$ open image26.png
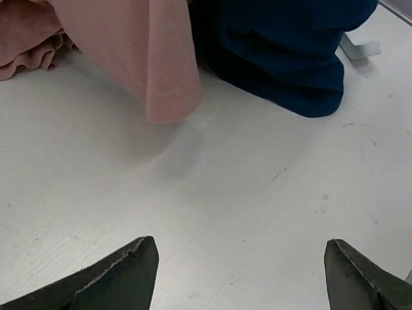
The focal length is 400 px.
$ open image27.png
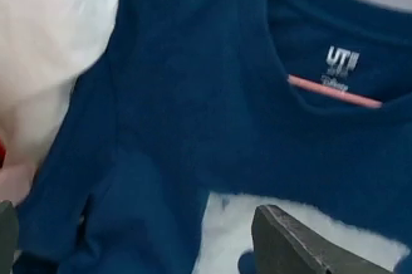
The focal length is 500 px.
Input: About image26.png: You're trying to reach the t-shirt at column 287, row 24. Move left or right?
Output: right
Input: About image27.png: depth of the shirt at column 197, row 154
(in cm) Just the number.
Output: 39.4
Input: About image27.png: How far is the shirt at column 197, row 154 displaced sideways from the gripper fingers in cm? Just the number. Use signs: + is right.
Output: 4.2
